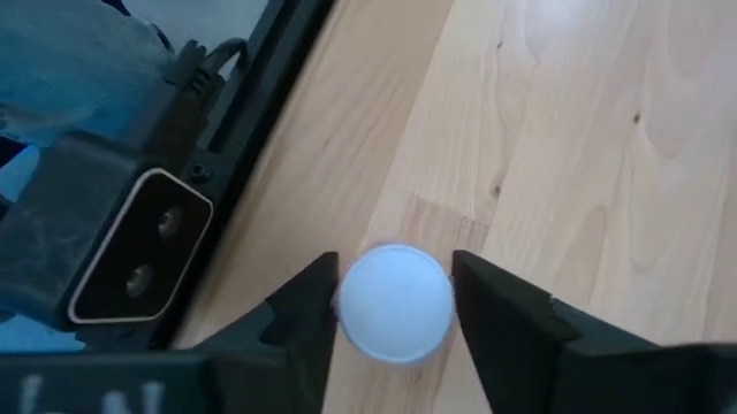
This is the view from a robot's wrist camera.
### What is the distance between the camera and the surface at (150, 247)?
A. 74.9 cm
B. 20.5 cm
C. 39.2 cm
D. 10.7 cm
D. 10.7 cm

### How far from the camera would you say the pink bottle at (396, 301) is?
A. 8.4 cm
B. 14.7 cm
A. 8.4 cm

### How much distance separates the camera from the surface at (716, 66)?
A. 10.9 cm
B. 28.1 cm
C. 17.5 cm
C. 17.5 cm

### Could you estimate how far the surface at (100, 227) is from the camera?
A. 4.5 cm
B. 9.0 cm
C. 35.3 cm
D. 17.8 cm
B. 9.0 cm

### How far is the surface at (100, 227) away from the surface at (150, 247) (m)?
0.019 m

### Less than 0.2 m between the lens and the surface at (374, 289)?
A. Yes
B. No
A. Yes

